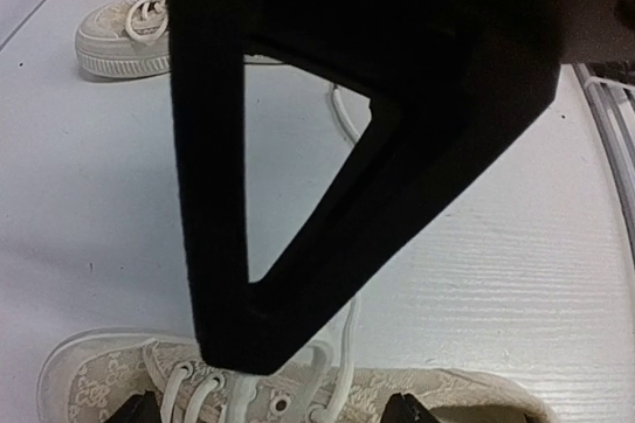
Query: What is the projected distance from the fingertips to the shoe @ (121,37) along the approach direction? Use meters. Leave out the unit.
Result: 0.283
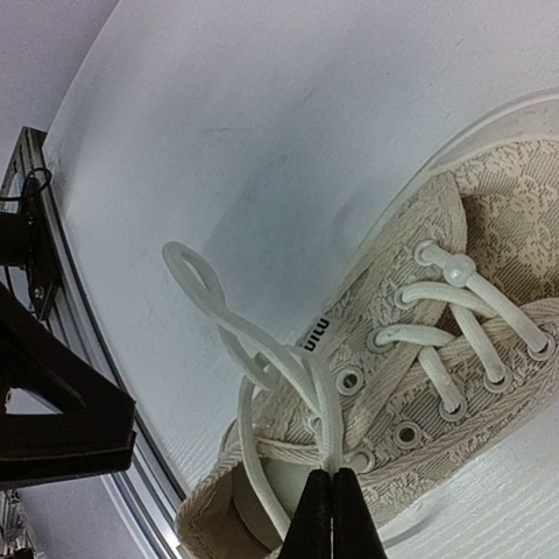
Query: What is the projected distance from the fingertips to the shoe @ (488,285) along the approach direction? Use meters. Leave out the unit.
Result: 0.035
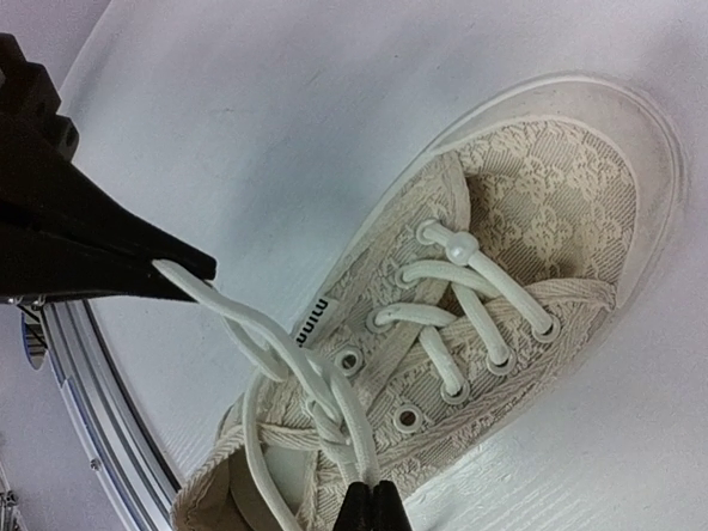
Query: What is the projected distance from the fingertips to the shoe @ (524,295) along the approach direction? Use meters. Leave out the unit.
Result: 0.035
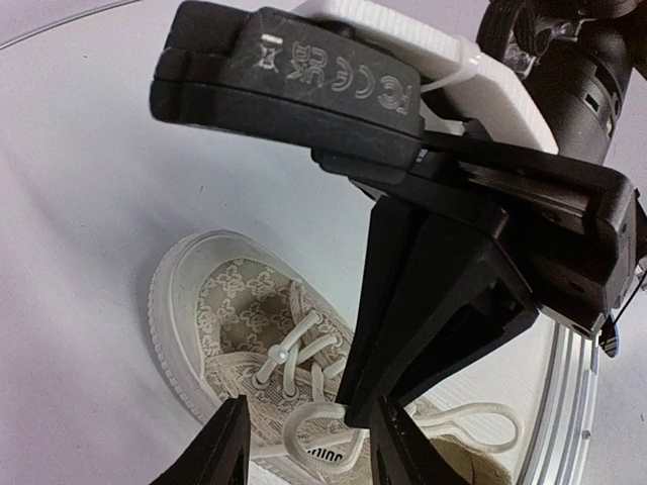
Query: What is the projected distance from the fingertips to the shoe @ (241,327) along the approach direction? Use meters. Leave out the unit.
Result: 0.079
